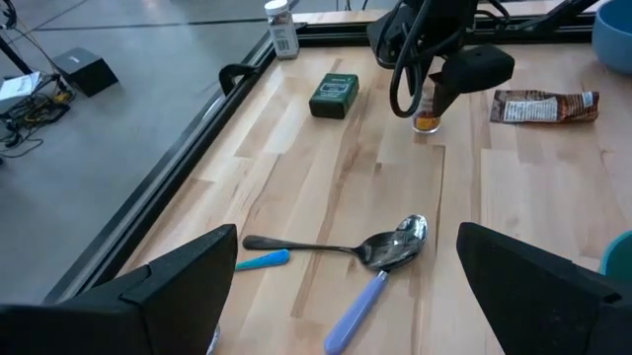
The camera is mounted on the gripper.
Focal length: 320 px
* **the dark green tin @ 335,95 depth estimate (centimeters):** 50
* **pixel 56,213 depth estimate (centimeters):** 179
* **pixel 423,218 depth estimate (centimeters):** 34
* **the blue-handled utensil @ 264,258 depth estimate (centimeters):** 36
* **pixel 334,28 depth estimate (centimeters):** 70
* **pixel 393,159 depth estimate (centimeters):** 43
